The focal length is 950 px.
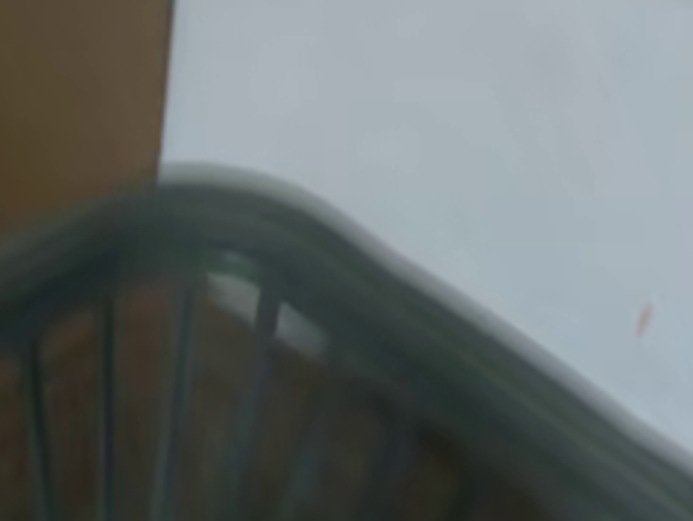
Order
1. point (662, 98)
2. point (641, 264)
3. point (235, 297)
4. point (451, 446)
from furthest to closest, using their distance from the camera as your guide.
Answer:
1. point (641, 264)
2. point (662, 98)
3. point (235, 297)
4. point (451, 446)

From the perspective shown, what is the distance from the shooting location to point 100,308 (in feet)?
1.182

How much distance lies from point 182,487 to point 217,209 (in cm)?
16.6

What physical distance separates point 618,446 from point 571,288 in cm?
25.5

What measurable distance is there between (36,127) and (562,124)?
11.85 inches

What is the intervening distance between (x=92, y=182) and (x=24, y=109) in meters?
0.092

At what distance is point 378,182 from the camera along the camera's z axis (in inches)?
24.12

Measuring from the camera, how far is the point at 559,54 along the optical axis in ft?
1.681

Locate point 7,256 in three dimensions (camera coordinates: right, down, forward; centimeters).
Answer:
(-11.7, -0.1, 32.4)

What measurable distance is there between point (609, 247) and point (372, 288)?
0.233m

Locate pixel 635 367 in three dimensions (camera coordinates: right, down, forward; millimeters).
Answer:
(172, 65, 571)

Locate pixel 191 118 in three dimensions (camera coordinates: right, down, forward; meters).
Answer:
(-0.110, -0.098, 0.676)

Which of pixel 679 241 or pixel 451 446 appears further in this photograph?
pixel 679 241

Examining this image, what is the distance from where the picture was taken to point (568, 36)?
50.7 centimetres

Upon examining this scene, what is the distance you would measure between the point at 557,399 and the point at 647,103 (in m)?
0.223

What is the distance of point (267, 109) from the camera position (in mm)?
637

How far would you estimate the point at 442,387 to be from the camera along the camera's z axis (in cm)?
34.9

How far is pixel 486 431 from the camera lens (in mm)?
345

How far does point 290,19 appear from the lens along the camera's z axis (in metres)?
0.595

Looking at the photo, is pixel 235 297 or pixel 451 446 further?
pixel 235 297

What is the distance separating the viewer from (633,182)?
0.521 metres

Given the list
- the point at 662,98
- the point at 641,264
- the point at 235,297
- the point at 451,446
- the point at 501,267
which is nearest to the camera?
the point at 451,446

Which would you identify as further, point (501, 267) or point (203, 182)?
point (501, 267)
